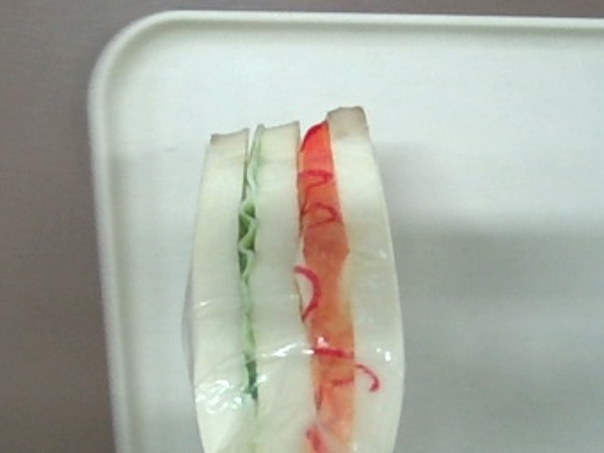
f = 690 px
Could you estimate how far the tray at <576, 320> is from the camera?

around 27.1 centimetres

For this image, is the sandwich at <294, 347> less than 6.4 centimetres away from the camera? Return a boolean.

false

Distance of the spot at pixel <187, 151> from the lens?

around 27.1 centimetres

How much depth separates the spot at pixel <226, 144> from the spot at pixel <482, 434>?

around 10.4 centimetres

